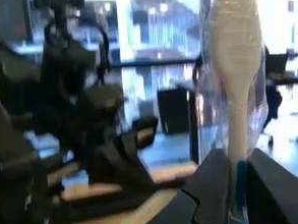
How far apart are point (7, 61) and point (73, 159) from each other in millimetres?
219

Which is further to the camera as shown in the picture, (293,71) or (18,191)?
(293,71)

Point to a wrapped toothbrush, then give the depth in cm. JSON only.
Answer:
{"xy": [234, 42], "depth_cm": 9.4}

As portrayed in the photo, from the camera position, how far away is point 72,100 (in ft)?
1.489

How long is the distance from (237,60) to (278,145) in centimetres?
353.9

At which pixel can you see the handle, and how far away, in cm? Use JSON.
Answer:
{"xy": [238, 216], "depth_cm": 9.4}

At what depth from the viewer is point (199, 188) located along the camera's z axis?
7.4cm

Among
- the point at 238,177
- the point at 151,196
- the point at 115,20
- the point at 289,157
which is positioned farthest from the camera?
the point at 115,20

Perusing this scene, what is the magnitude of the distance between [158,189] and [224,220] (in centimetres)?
68.1

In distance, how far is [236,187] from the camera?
9.2cm

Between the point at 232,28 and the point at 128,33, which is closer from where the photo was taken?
the point at 232,28

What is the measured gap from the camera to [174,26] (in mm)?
3600

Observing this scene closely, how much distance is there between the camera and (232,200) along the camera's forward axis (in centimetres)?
9.1

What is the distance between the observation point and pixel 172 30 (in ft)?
11.821

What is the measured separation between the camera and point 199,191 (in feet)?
0.239

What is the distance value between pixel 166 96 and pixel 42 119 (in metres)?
3.006

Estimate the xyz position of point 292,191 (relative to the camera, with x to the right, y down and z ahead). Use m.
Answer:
(0.031, 0.018, 0.069)

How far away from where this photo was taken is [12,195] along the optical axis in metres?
0.636

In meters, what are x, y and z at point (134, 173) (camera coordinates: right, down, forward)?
(-0.015, 0.074, 0.409)
